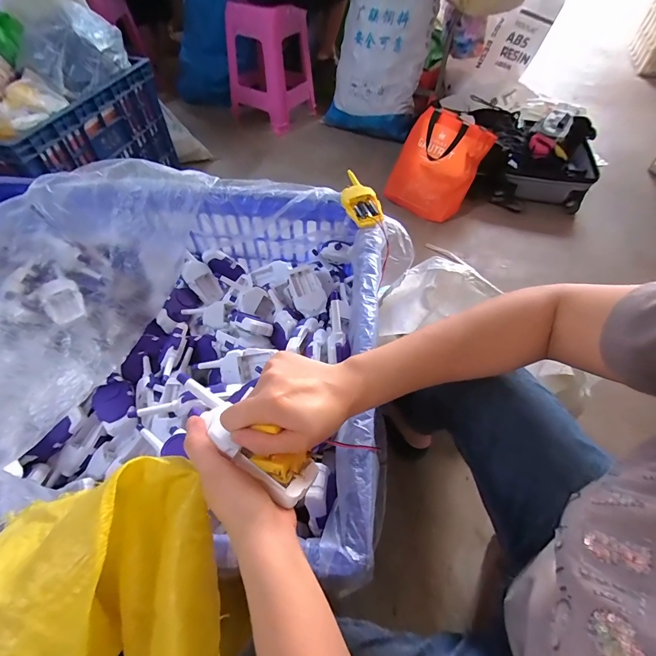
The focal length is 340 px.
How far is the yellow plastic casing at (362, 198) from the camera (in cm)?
64.7
